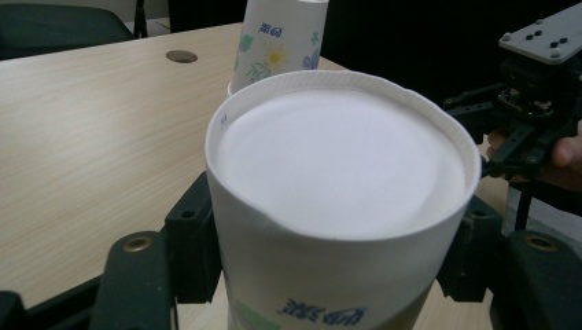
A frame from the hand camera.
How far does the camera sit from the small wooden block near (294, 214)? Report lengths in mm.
Not in view
How far from the camera would you say the cup near (339, 200) is? Report lengths in mm.
63
The surface at (140, 18) vs the surface at (114, 149): how much deeper into the scene is the first? Report lengths in mm.
727
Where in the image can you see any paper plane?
Paper plane not visible
Which is closer to where the photo was taken from, the surface at (557, 161) or the surface at (194, 54)?
surface at (557, 161)
